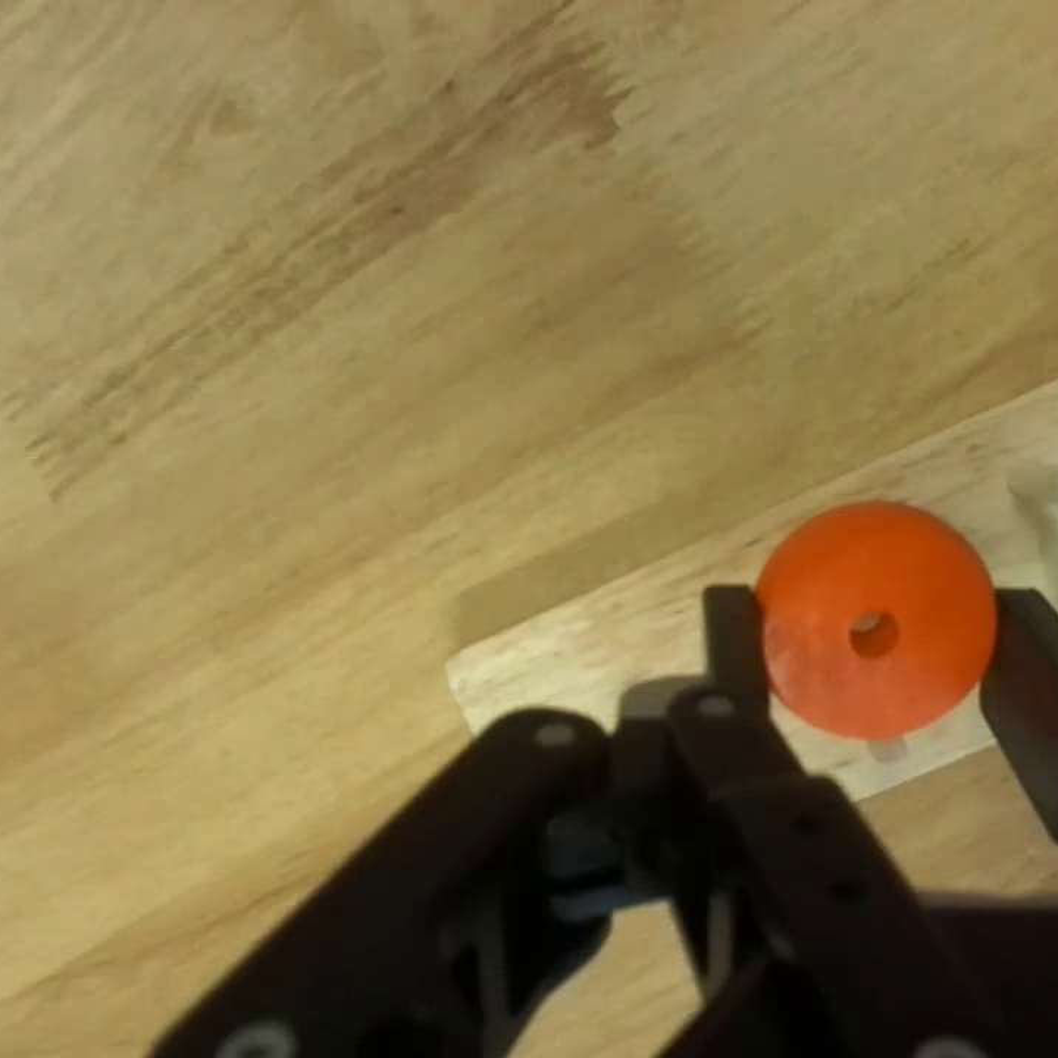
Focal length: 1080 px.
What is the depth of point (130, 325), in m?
0.206
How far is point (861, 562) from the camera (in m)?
0.157
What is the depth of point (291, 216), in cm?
20.1
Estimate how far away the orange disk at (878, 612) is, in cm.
16.3
